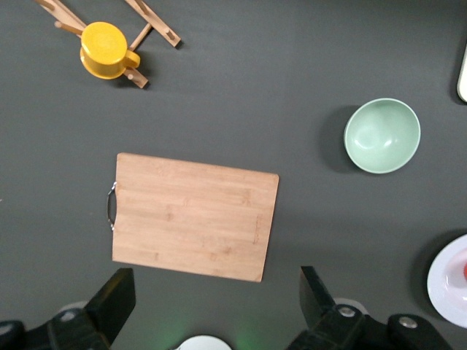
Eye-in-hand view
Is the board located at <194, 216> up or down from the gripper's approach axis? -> Down.
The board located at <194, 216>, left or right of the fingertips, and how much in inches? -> Left by 3.0 inches.
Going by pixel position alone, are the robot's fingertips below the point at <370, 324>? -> No.
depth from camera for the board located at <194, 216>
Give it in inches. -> Approximately 23.2 inches.
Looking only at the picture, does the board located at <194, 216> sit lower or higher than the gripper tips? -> Higher.
